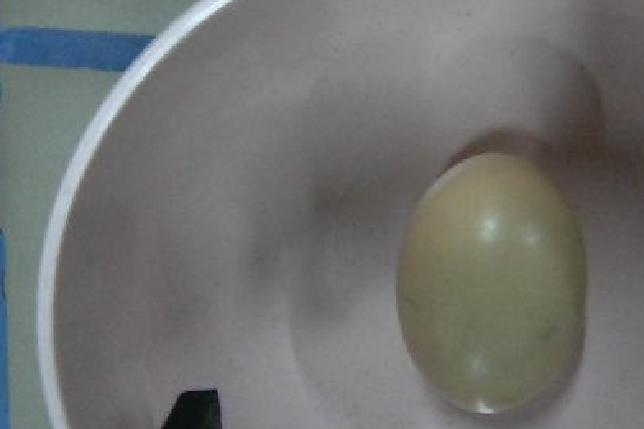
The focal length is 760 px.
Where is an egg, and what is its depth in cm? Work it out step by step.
Location: (495, 260)
Endpoints: (491, 153), (491, 411)
Size in pixels = 411 - 153 = 258 px
Real size ≈ 5.6 cm
Depth = focal length × real size / size in pixels = 760 × 5.6 / 258 = 16.5 cm
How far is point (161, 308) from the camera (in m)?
0.163
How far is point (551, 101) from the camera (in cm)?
17.6
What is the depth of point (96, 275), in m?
0.142
